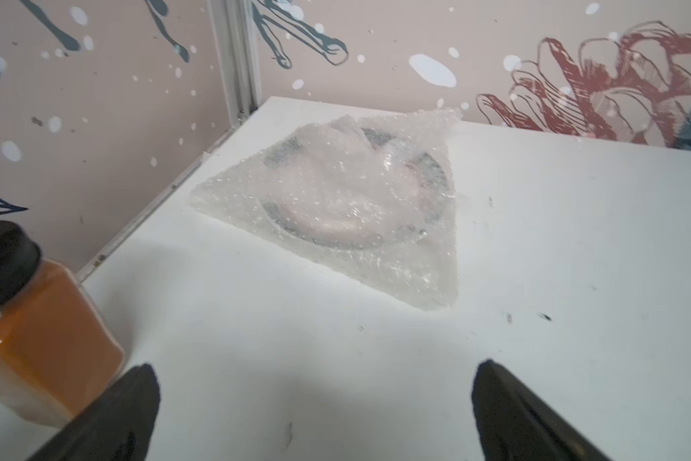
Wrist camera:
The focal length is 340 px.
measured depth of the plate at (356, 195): 33 cm
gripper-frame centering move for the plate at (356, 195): Right 4 cm / down 6 cm
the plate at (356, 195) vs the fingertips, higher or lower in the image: Higher
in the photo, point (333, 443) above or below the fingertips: Below
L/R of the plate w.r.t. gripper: Right
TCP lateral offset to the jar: Left 13 cm
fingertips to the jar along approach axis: 4 cm
